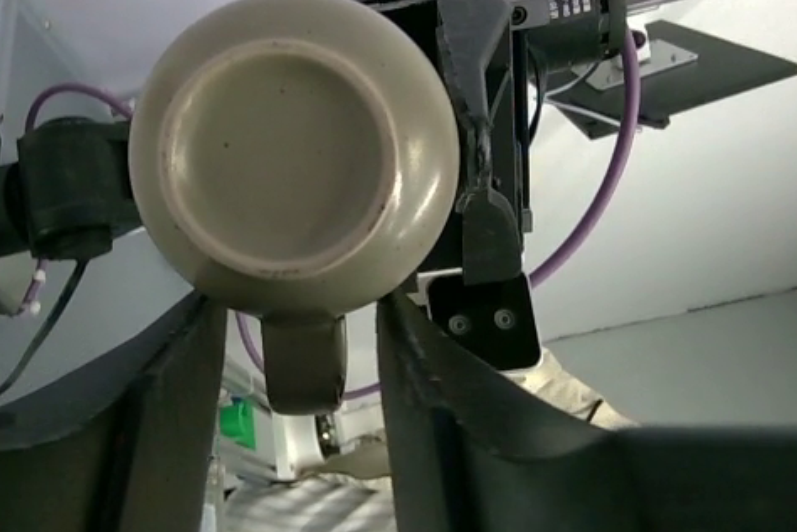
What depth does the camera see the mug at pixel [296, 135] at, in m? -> That's 0.112 m.
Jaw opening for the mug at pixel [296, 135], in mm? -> Just about 58 mm.
